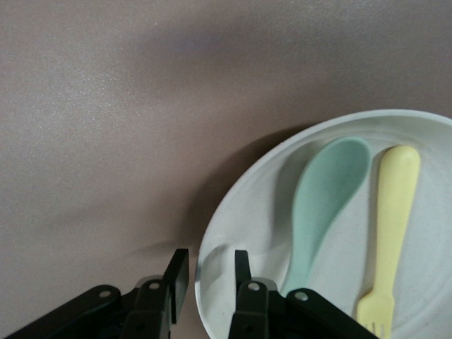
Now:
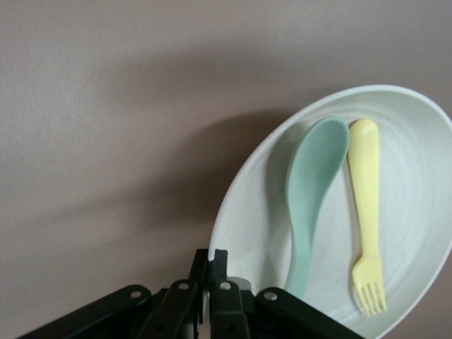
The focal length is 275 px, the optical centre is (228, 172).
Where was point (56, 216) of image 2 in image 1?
[61, 176]
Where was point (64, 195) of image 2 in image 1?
[66, 150]
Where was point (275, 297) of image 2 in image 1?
on the gripper
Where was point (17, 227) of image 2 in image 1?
[19, 190]
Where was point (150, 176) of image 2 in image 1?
[167, 119]
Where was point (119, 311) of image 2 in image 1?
on the gripper
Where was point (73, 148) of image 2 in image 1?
[68, 87]
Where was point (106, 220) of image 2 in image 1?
[119, 179]
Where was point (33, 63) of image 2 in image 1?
out of view
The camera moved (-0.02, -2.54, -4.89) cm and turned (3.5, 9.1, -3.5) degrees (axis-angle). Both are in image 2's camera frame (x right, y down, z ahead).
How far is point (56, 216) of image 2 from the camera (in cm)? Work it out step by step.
Match in image 1: (61, 176)
Lens distortion: small
Corrected for the turn = (61, 176) rotated by (-3.5, -9.1, 3.5) degrees = (-7, 181)
Shift in x = -7 - 56 = -63 px
Pixels from centre = -7 - 228 = -235 px
Depth = (focal length * move right - pixels from centre * move ahead) / shift = (275 * (-0.02) - (-235) * (-4.89)) / (-63) = (-5.5 - 1149.15) / (-63) = -1154.65 / (-63) = 18.3 cm
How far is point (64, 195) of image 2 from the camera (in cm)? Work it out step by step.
Match in image 1: (66, 150)
Lens distortion: small
Corrected for the turn = (66, 150) rotated by (-3.5, -9.1, 3.5) degrees = (3, 153)
Shift in x = 3 - 64 = -61 px
Pixels from centre = 3 - 228 = -225 px
Depth = (focal length * move right - pixels from centre * move ahead) / shift = (275 * (-0.02) - (-225) * (-4.89)) / (-61) = (-5.5 - 1100.25) / (-61) = -1105.75 / (-61) = 18.1 cm
